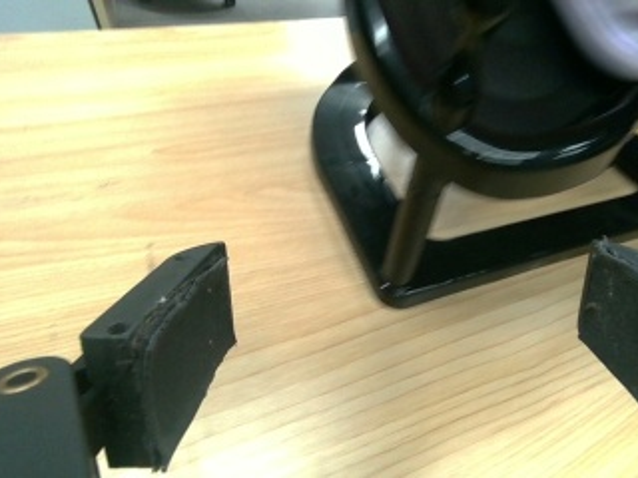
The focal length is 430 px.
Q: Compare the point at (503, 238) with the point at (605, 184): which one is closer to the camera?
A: The point at (503, 238).
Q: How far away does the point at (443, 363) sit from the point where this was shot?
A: Approx. 20.8 cm.
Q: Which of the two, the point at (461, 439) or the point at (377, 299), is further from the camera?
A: The point at (377, 299).
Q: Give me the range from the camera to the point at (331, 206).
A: Approx. 27.7 cm.
